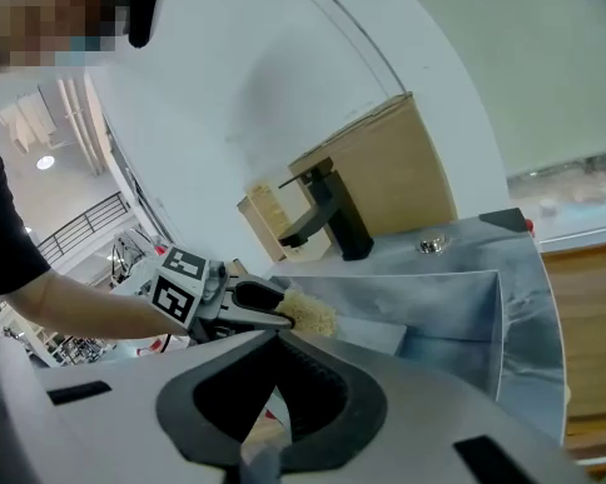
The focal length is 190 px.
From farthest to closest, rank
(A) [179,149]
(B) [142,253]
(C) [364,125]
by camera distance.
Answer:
1. (B) [142,253]
2. (A) [179,149]
3. (C) [364,125]

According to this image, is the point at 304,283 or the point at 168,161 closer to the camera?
the point at 304,283

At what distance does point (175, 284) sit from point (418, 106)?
15.92 inches

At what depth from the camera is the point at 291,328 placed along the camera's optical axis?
248 millimetres

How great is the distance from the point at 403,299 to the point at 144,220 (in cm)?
630.1

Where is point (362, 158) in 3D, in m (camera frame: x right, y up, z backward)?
(0.107, 0.148, -0.315)

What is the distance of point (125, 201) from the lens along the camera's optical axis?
4669 millimetres

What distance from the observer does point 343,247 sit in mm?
325

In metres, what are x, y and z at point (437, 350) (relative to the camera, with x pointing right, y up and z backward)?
(0.205, -0.162, -0.234)

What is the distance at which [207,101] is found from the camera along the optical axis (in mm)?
475

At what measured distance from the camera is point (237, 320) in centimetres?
22.0

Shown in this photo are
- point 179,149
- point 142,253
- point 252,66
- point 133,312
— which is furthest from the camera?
point 142,253

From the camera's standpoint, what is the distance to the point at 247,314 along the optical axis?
0.229 metres

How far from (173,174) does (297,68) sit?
1.020 m

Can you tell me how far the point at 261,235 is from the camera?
0.704m

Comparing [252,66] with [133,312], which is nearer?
[133,312]

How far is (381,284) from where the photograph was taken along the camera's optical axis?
0.264 meters

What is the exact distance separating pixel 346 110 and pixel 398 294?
12.91 inches

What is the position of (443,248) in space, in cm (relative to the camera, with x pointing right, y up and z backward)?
(19.3, -0.9, -23.2)

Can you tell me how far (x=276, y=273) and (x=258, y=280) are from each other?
0.530 feet

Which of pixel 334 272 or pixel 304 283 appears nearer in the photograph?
pixel 334 272

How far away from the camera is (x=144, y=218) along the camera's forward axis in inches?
172.35

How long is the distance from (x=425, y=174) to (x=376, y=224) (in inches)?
5.15
